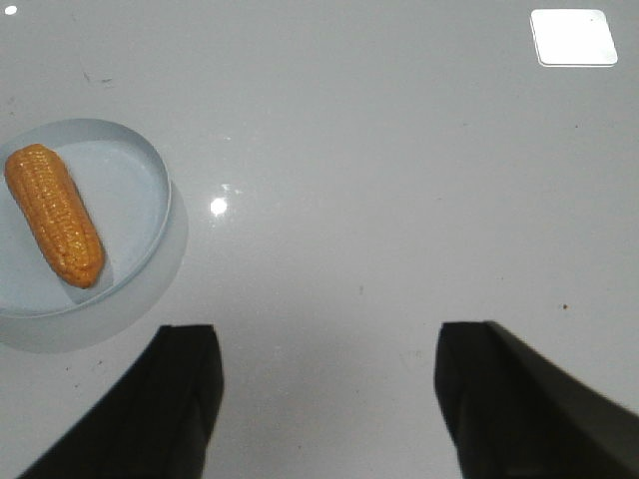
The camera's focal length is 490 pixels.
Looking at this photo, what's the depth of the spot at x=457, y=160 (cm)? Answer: 43.3 cm
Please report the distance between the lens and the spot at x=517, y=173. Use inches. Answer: 16.7 in
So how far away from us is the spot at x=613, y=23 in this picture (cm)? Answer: 50.3 cm
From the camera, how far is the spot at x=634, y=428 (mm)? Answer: 73 mm
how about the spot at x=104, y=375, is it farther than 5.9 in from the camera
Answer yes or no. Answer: yes
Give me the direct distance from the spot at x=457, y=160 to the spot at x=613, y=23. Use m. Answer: 0.242 m
